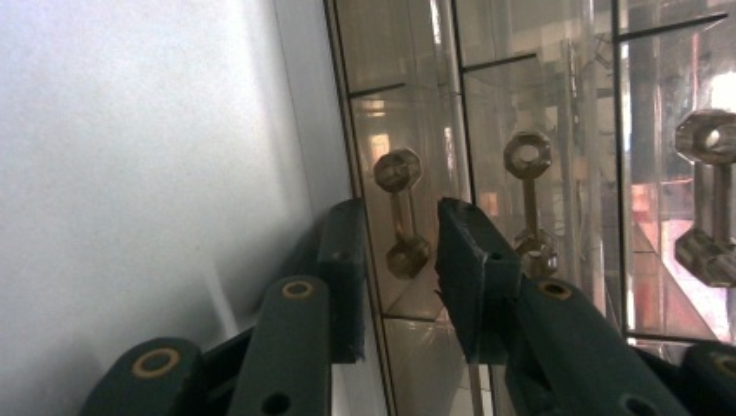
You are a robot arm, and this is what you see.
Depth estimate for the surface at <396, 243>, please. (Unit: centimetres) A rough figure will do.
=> Its depth is about 10 cm.
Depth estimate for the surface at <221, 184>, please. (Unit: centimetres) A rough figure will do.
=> Its depth is about 7 cm.
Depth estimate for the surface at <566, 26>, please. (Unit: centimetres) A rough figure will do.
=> Its depth is about 8 cm.
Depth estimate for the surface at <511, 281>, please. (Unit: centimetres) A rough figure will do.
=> Its depth is about 7 cm.
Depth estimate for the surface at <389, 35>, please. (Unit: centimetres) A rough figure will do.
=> Its depth is about 9 cm.
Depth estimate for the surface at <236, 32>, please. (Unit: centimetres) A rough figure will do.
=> Its depth is about 8 cm.
